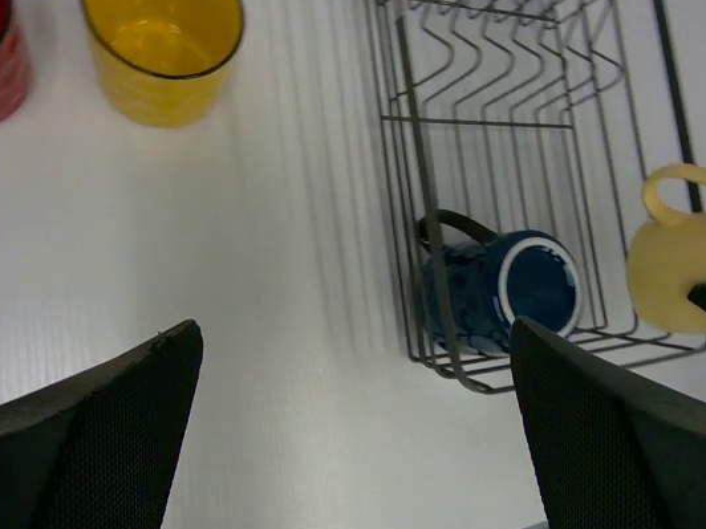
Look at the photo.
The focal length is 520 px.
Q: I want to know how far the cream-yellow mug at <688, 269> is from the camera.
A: 30.9 centimetres
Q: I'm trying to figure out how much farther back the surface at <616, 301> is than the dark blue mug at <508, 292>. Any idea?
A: 18.4 centimetres
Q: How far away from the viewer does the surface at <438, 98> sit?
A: 45.9 centimetres
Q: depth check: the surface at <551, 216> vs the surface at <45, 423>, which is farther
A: the surface at <551, 216>
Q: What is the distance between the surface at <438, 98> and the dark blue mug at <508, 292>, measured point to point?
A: 21.1 centimetres
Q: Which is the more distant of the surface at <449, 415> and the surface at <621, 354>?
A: the surface at <621, 354>
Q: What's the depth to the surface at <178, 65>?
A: 37.2 centimetres
